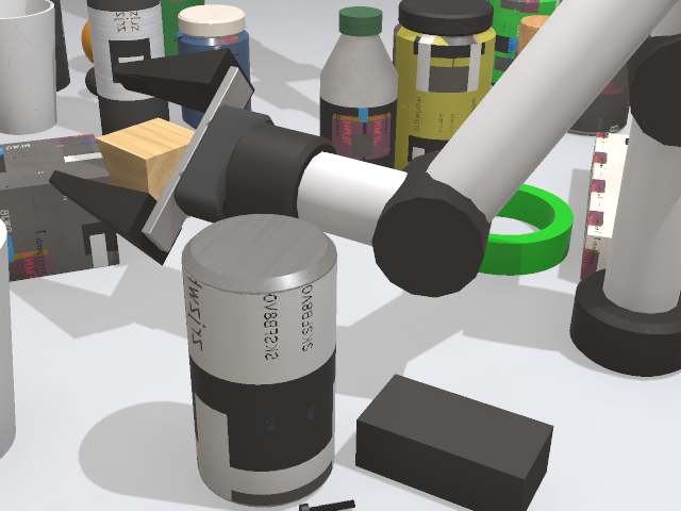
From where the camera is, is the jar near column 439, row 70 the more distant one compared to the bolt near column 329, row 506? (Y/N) Y.
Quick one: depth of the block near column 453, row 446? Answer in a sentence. The block near column 453, row 446 sits about 0.426 m away.
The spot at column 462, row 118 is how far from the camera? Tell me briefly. Somewhere near 0.677 m.
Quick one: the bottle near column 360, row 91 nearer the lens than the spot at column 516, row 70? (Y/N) N.
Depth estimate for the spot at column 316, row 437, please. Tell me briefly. Roughly 0.420 m.
